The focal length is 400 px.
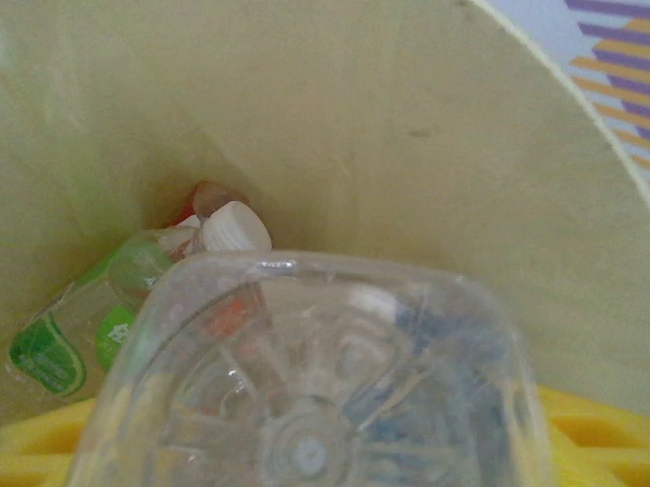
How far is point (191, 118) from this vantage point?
0.567ft

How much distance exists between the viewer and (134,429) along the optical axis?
7.7 centimetres

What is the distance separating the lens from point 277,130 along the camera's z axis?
0.171 m

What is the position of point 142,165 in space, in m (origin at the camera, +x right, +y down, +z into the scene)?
(-0.087, -0.039, 0.195)

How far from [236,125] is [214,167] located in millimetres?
43

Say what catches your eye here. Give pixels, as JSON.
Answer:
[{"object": "clear bottle", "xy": [305, 386]}]

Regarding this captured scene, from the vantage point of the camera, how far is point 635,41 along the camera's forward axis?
153mm

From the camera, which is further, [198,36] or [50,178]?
[50,178]

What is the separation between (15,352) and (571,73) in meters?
0.295

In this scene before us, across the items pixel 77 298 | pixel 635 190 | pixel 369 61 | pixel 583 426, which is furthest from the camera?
pixel 77 298

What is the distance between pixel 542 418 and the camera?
70 millimetres

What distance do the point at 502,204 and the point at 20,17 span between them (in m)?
0.153

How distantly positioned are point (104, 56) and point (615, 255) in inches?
6.67

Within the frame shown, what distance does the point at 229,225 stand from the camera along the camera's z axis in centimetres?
19.9

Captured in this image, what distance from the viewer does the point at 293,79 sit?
140 millimetres

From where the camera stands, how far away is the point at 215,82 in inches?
5.87

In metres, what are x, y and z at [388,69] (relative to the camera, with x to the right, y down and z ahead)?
(0.021, -0.053, 0.121)

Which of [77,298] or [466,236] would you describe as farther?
[77,298]
